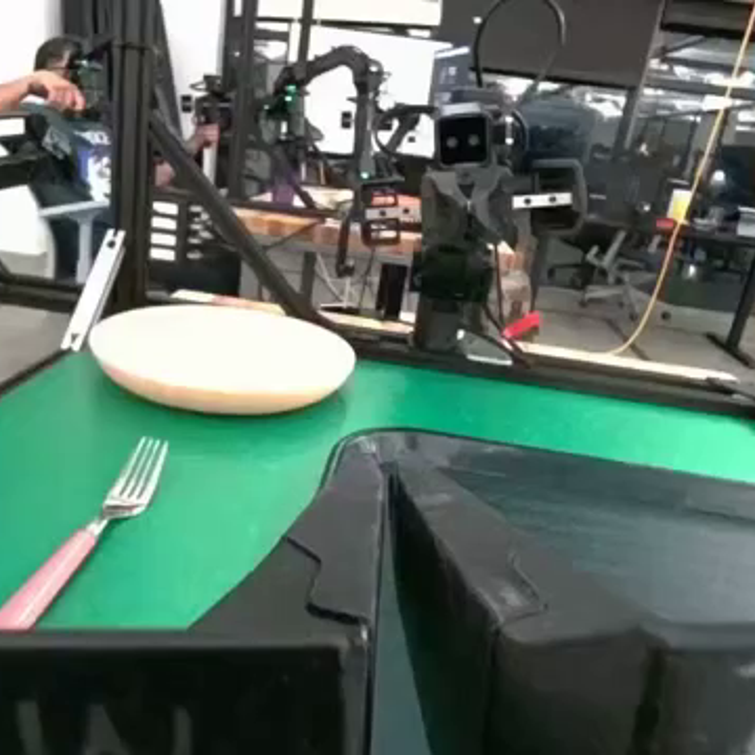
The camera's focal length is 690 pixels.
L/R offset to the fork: 14 cm to the left
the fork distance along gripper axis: 29 cm
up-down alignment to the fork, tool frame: 17 cm down
